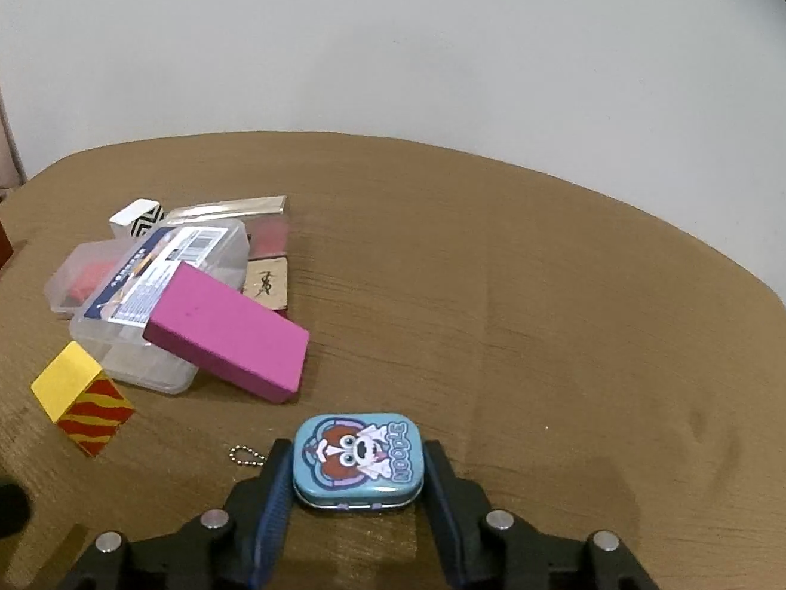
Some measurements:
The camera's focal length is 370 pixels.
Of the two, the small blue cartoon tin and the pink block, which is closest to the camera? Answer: It's the small blue cartoon tin.
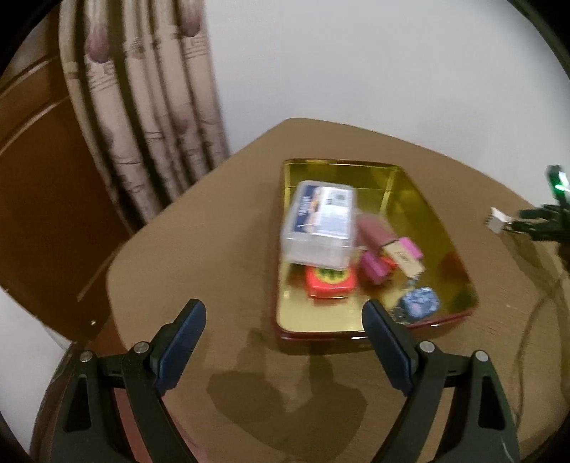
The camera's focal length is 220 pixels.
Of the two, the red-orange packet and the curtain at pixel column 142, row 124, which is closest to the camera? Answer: It's the red-orange packet.
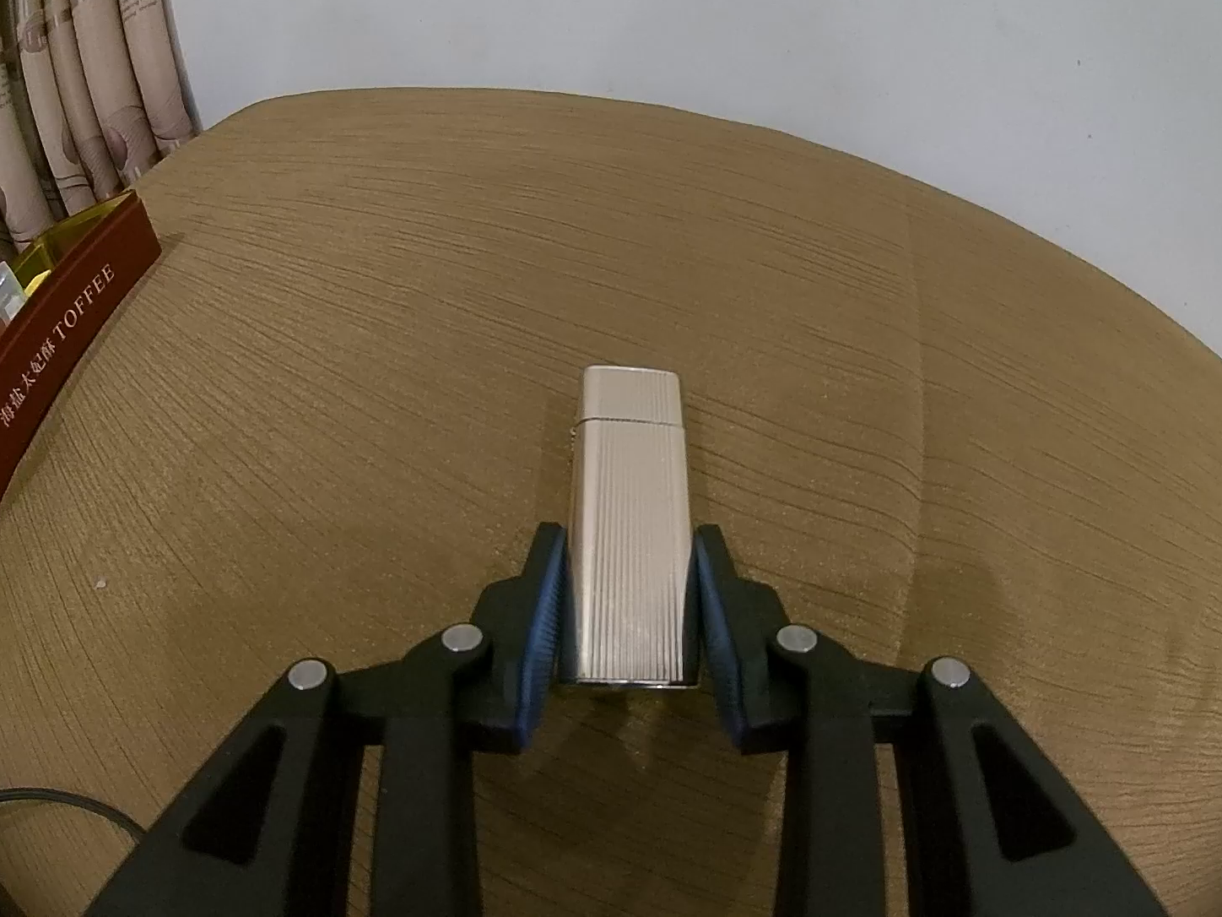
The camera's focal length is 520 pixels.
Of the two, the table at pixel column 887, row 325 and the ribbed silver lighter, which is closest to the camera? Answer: It's the ribbed silver lighter.
